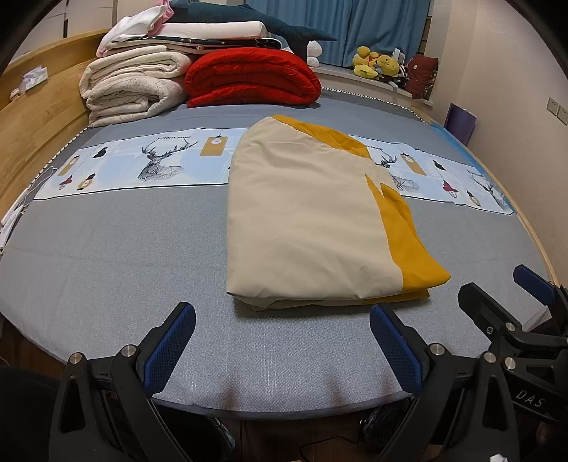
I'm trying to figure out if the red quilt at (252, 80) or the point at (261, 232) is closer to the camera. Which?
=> Looks like the point at (261, 232).
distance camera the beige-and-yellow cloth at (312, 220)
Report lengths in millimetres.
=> Maybe 265 mm.
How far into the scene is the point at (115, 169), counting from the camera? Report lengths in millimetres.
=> Its depth is about 446 mm.
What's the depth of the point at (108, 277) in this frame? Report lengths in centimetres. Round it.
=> About 26 cm from the camera.
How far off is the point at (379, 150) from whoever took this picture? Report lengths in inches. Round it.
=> I'd estimate 24 in.
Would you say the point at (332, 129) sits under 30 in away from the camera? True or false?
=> true
